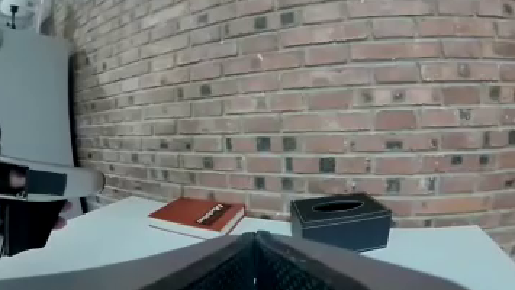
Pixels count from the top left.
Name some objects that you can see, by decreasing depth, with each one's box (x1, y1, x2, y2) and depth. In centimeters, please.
red book: [149, 197, 245, 239], 55.6 cm
black tissue box: [290, 193, 392, 252], 39.7 cm

